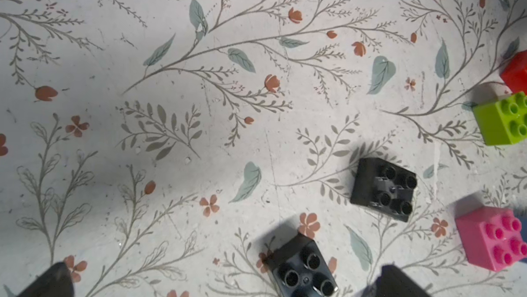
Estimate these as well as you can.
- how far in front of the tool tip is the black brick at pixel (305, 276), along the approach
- 5.2 centimetres
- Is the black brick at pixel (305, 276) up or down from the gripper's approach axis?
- down
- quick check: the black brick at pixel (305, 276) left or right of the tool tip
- right
